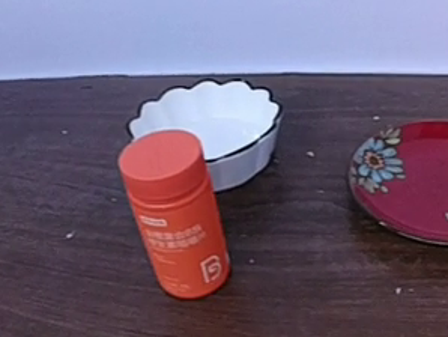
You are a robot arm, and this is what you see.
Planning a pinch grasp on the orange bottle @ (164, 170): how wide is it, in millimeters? Maybe 49 mm.
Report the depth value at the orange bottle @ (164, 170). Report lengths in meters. Around 0.284 m.
